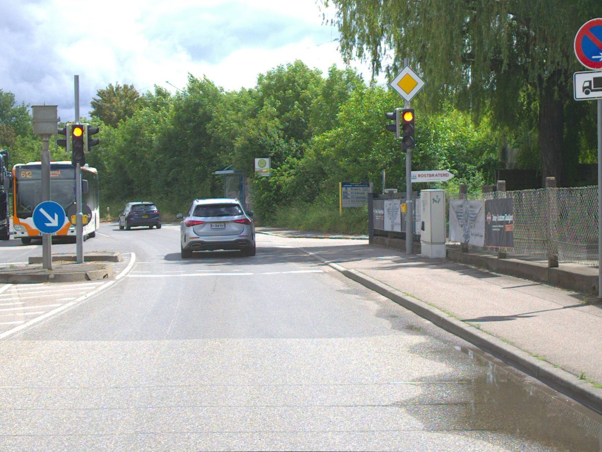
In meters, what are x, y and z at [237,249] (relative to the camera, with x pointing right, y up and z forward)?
(-1.55, -0.58, 31.40)

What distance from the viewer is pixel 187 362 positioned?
11653mm

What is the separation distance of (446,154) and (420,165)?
1.38 m

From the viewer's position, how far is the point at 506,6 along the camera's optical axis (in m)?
30.8

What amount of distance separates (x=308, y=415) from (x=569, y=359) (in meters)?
2.92

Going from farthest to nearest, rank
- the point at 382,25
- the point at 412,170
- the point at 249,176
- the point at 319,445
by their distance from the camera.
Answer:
the point at 249,176, the point at 412,170, the point at 382,25, the point at 319,445

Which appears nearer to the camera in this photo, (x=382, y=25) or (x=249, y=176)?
(x=382, y=25)

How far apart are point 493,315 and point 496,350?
2571 millimetres

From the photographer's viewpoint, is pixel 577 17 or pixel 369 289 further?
pixel 577 17

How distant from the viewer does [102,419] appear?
8.79m

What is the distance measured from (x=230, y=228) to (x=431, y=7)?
25.2 ft

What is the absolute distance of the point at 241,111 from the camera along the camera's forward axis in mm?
73934

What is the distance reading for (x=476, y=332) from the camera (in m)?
13.4

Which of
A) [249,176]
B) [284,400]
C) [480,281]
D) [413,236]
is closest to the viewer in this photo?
[284,400]

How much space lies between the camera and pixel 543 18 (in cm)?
3195

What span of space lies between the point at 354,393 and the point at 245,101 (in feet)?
218

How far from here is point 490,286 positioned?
18947 millimetres

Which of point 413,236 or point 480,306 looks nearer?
point 480,306

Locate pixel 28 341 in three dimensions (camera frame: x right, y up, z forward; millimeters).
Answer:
(-2860, -1207, 13496)

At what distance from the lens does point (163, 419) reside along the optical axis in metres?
8.75

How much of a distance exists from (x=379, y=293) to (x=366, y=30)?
16667mm

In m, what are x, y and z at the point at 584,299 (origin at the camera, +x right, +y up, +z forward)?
(3.42, -0.88, 15.57)

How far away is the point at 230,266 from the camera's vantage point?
91.4ft
